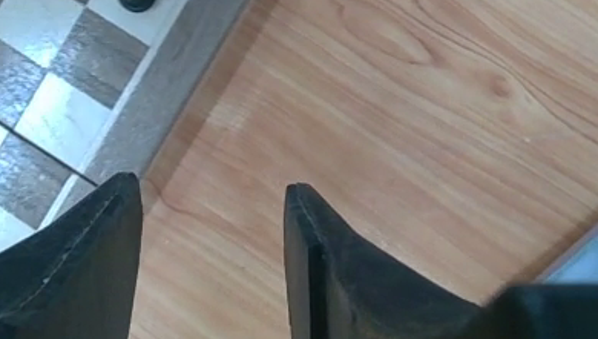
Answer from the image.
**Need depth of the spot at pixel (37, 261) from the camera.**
Approx. 91mm.

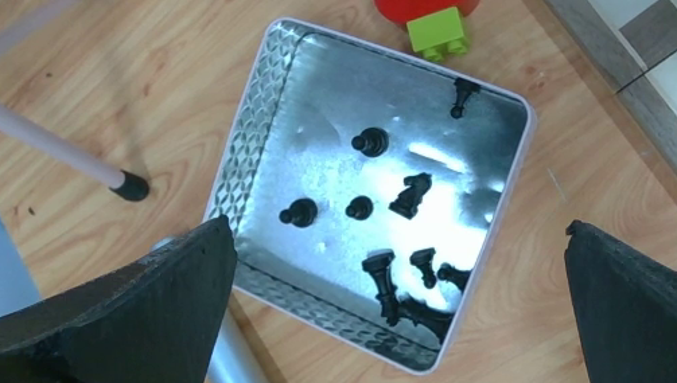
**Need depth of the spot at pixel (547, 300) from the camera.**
Approx. 353mm.

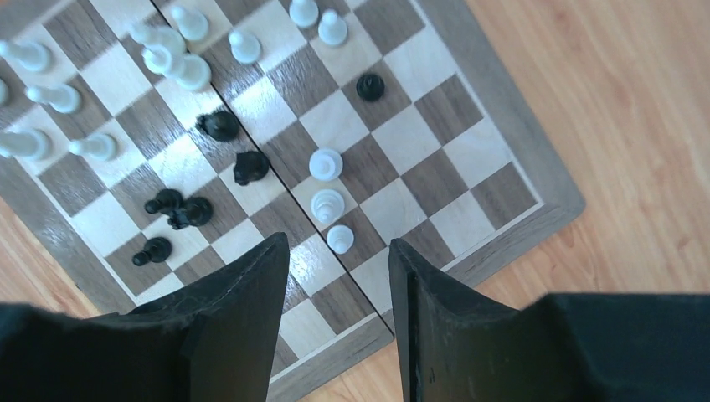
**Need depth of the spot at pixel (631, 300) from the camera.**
Approx. 34mm.

